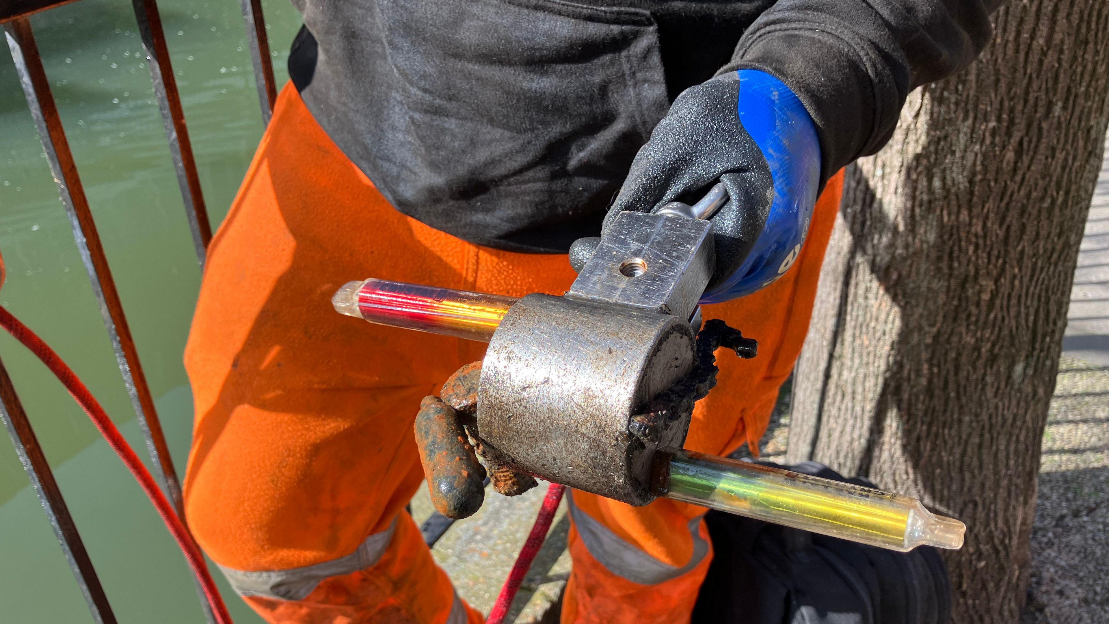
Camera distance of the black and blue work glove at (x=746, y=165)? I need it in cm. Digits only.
58.5
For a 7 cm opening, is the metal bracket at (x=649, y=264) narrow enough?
Yes.
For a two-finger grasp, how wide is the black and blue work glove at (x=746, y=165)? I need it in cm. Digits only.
11.3
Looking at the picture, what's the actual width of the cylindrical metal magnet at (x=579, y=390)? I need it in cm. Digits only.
9.4
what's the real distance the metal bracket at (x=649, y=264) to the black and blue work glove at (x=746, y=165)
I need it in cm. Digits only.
10.5
